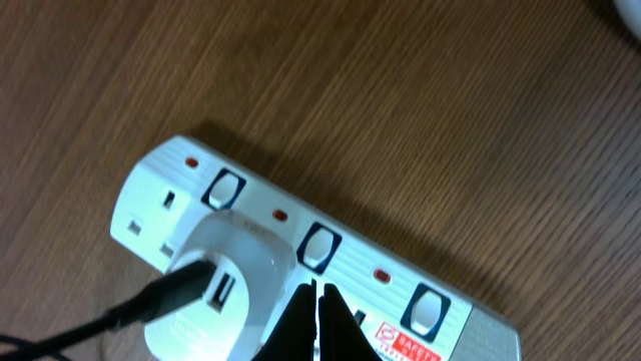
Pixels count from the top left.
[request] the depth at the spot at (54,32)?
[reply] 8.3 in
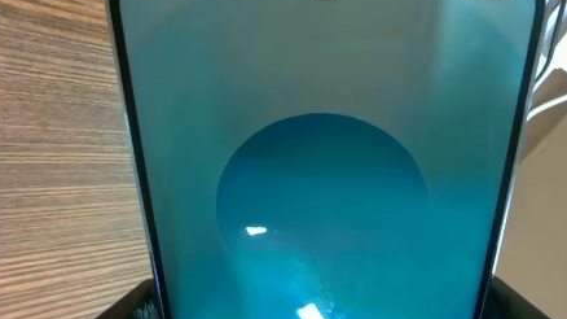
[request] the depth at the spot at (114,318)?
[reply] 3.1 in
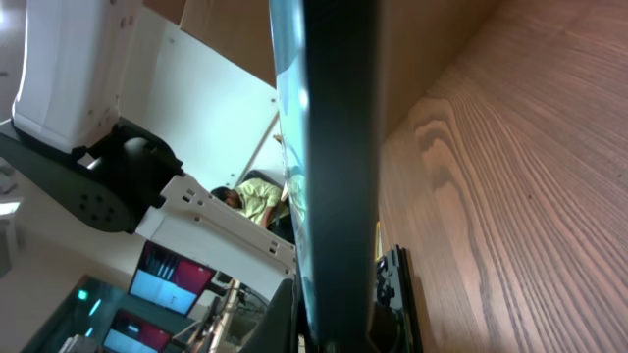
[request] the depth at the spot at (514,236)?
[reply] 13.8 in
